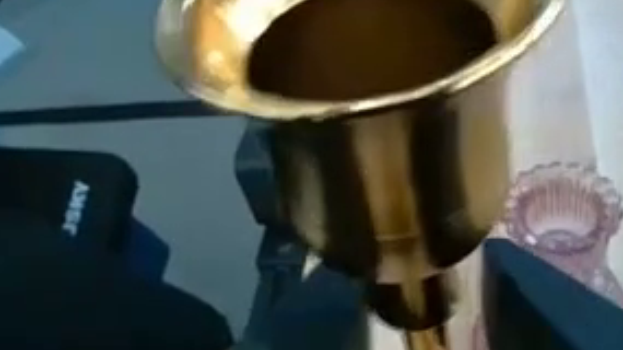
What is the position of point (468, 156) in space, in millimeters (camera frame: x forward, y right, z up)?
(59, 13, 2)

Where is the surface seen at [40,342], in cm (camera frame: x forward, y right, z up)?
(62.4, -22.7, -14.0)

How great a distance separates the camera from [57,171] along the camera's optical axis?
0.81m

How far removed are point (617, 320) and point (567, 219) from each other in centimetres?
15.6

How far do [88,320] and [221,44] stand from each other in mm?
606

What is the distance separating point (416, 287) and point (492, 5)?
3.2cm

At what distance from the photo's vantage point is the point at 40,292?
644 mm

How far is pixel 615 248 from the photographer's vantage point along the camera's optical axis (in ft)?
1.02

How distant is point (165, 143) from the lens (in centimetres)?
180.3

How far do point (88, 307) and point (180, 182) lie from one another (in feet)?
3.46

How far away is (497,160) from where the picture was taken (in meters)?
0.06

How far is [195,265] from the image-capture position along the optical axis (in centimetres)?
148.3

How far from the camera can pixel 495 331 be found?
0.10 m

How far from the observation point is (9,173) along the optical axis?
0.82 meters

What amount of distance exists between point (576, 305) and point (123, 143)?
1.84 meters

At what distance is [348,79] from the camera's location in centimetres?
7.2

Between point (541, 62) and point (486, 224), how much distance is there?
369 millimetres

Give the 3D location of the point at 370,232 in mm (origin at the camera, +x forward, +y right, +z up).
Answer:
(64, 5, -5)

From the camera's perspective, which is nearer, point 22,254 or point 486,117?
point 486,117
